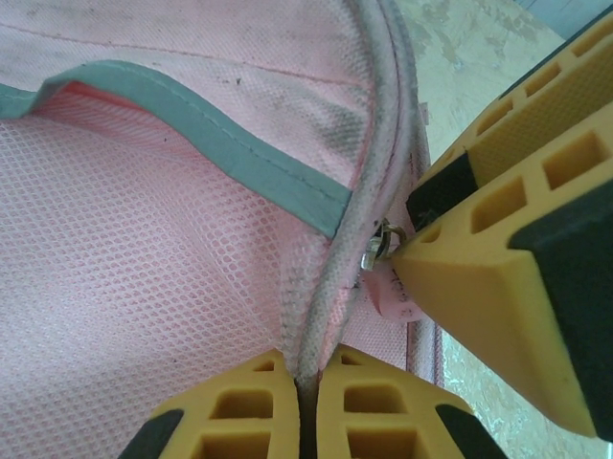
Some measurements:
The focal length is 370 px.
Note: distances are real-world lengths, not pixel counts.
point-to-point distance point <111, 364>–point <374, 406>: 86 mm
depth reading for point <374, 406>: 73 mm
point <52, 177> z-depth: 129 mm
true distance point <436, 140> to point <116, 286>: 247 mm
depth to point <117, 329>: 119 mm
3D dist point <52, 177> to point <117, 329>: 59 mm
